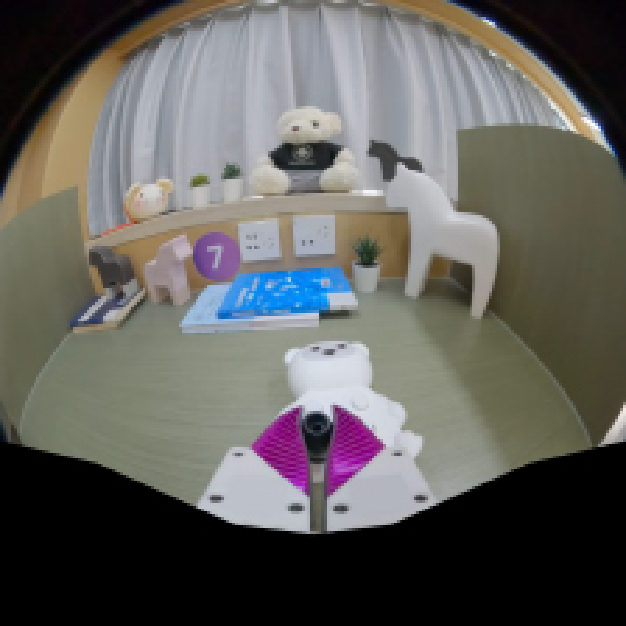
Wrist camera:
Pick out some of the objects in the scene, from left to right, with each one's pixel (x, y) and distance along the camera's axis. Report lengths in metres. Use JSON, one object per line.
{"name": "black horse figurine", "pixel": [115, 272], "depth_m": 0.430}
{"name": "plush toy", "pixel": [141, 202], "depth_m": 0.467}
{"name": "pink horse figurine", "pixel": [166, 275], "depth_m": 0.447}
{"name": "potted green plant", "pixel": [199, 185], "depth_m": 0.542}
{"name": "light blue book", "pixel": [202, 317], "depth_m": 0.401}
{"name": "purple round sign", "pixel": [216, 258], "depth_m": 0.509}
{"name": "potted green plant", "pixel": [230, 177], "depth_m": 0.506}
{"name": "white wall socket", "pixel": [258, 241], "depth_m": 0.494}
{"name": "plush toy", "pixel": [306, 160], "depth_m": 0.482}
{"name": "white wall socket", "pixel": [311, 236], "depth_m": 0.493}
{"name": "blue book", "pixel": [322, 289], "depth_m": 0.447}
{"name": "white teddy bear", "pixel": [322, 375], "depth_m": 0.219}
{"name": "white bear figurine", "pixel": [322, 364], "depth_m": 0.224}
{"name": "potted green plant", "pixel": [364, 266], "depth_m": 0.485}
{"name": "black horse figurine", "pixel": [384, 152], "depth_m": 0.482}
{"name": "white horse figurine", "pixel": [437, 230], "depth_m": 0.377}

